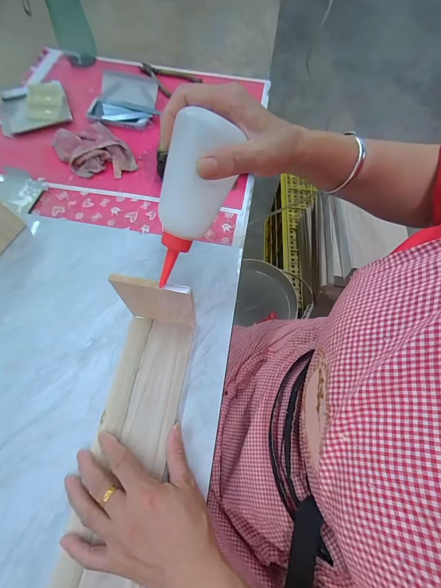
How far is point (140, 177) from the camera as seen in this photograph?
20.60 inches

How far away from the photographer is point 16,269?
0.416 m

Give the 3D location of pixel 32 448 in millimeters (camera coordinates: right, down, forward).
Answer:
(-217, 179, 319)

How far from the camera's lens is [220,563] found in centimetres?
24.6

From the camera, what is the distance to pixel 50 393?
0.344 meters

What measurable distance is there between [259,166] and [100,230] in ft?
1.030

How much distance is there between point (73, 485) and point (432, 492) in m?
0.326

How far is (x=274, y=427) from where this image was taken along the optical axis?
0.343 m

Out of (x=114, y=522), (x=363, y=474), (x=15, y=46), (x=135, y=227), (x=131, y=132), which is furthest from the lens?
(x=15, y=46)

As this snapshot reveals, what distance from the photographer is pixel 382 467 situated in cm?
15.5

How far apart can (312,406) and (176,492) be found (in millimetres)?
162

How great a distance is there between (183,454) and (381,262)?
28.4 cm

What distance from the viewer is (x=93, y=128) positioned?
1.839 ft

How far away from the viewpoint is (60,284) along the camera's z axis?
1.332 ft

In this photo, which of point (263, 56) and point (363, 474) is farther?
point (263, 56)

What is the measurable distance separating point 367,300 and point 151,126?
57.8cm

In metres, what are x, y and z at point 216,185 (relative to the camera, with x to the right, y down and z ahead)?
(-0.003, -0.094, 0.239)

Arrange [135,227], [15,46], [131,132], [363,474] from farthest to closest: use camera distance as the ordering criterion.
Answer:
[15,46] → [131,132] → [135,227] → [363,474]

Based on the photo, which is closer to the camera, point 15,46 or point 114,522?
point 114,522

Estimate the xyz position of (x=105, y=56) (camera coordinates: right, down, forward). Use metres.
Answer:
(-0.287, -0.593, 0.689)

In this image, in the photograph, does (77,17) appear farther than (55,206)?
Yes

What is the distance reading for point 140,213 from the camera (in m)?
0.484

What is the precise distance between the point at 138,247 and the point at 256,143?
0.886ft
